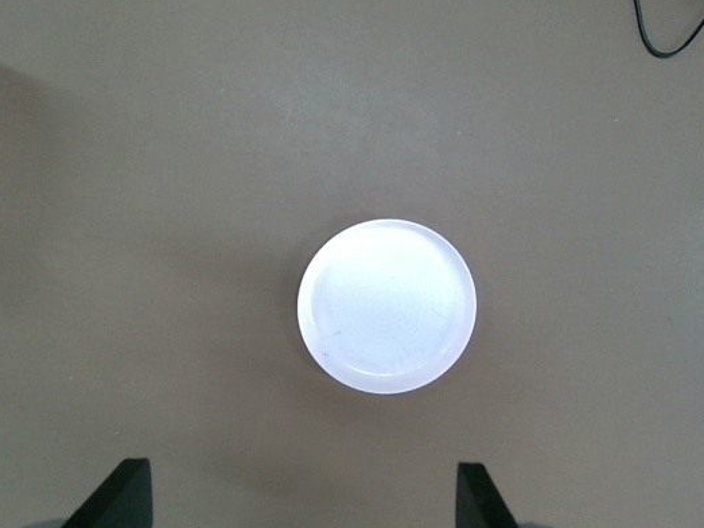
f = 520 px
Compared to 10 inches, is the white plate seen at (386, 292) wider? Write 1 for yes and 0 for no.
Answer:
0
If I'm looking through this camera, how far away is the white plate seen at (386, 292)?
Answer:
21.8 inches.
